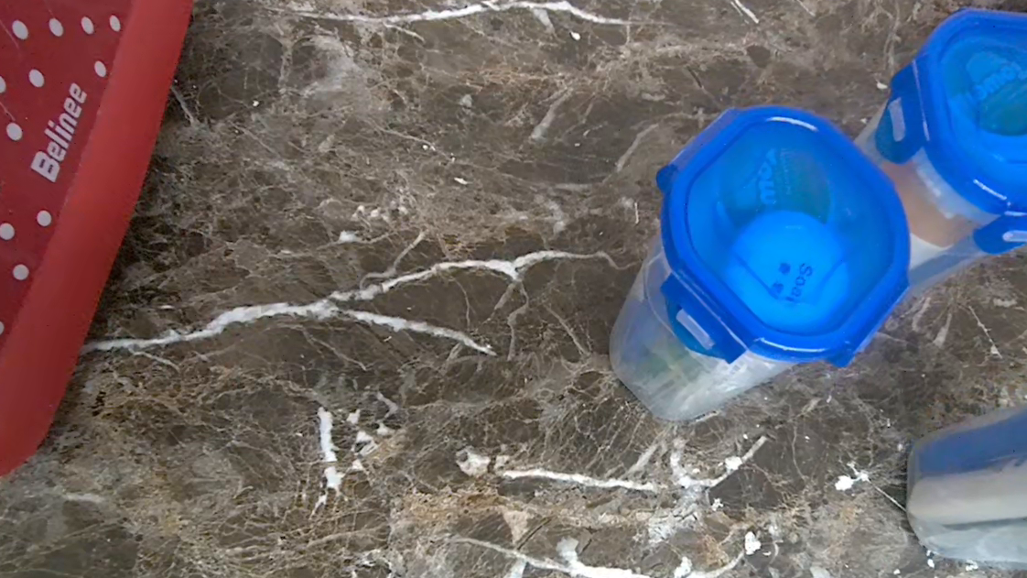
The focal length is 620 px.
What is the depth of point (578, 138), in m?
0.37
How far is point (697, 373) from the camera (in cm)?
25.0
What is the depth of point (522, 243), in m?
0.35
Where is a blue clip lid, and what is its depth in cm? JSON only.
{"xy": [783, 228], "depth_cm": 20.2}
